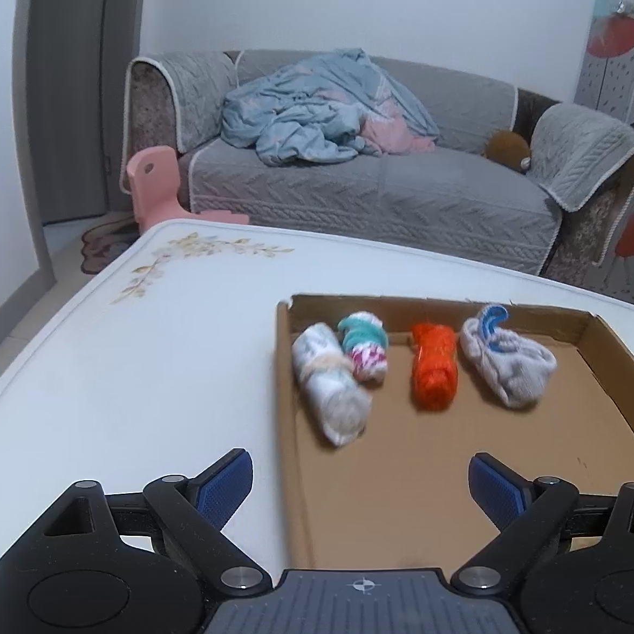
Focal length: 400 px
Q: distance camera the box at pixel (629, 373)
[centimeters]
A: approx. 33.3 centimeters
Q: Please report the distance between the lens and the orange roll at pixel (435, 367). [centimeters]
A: approx. 30.1 centimeters
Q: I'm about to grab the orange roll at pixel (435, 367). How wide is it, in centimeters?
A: approx. 3.5 centimeters
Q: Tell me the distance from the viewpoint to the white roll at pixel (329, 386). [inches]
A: approx. 10.5 inches
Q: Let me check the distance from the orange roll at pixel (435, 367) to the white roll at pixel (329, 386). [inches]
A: approx. 3.3 inches
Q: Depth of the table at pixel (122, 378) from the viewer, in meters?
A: approx. 0.299 meters
